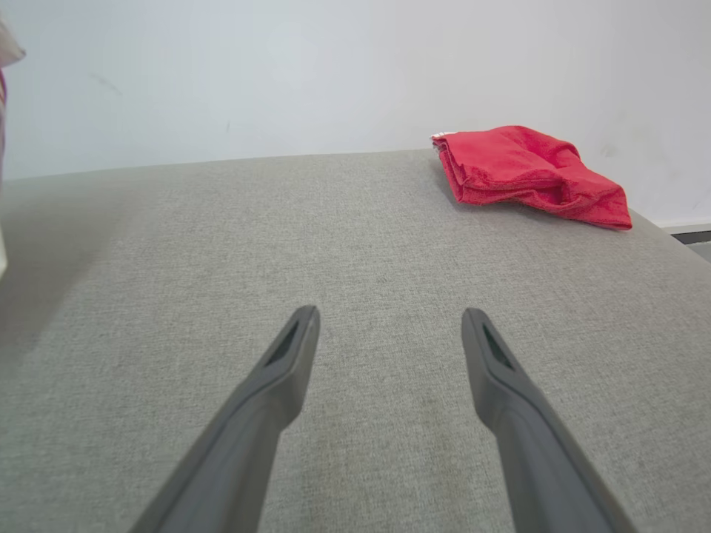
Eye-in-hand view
From the camera's viewpoint, the farther of point <126, 216> and point <274, 377> is point <126, 216>.
In terms of distance to the camera, between point <141, 161> and point <469, 326> the larger belongs to point <141, 161>.
The scene depth at point <281, 373> is 8.1 cm.
Weighing point <288, 348> against point <488, 192> for camera distance, the nearer is point <288, 348>.
Measured point to point, point <141, 161> and point <488, 192> are 58.3 cm apart.
